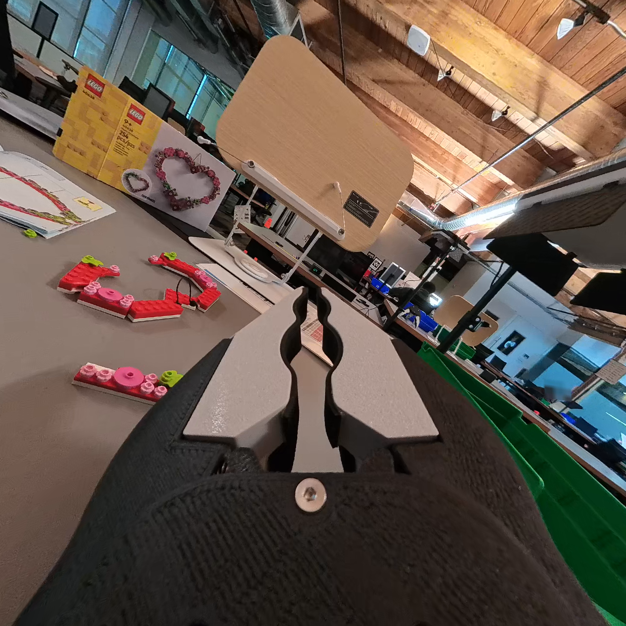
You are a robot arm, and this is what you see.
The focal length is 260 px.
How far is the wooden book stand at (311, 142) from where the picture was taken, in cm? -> 47.0cm.
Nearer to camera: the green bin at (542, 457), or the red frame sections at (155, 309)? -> The red frame sections.
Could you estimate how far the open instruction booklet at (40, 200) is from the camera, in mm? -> 282mm.
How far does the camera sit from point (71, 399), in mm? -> 144mm.
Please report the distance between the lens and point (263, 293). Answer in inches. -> 18.1in.
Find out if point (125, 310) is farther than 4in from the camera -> Yes.
